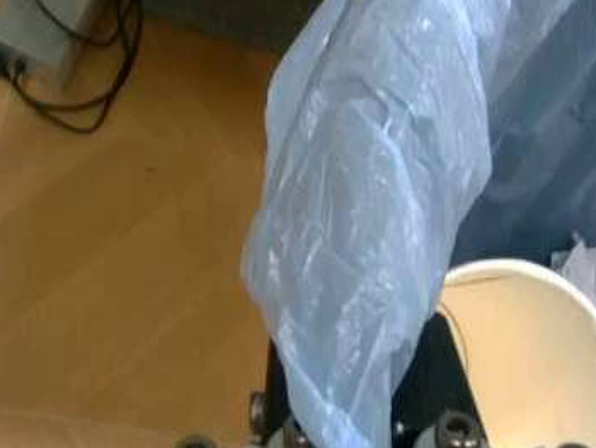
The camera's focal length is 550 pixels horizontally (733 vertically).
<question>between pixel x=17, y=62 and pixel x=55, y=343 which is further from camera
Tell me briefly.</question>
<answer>Pixel x=17, y=62 sits farther back.</answer>
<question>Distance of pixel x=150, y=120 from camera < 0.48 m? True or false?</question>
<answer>false</answer>
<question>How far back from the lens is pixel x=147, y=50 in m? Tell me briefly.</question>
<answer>1.085 m from the camera.</answer>
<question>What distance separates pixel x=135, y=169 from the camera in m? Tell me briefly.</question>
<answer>Approximately 0.991 m.</answer>
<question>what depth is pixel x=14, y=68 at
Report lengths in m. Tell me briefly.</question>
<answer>Looks like 0.998 m.</answer>
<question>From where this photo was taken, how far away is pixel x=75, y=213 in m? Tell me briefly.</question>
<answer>It's 0.939 m away.</answer>
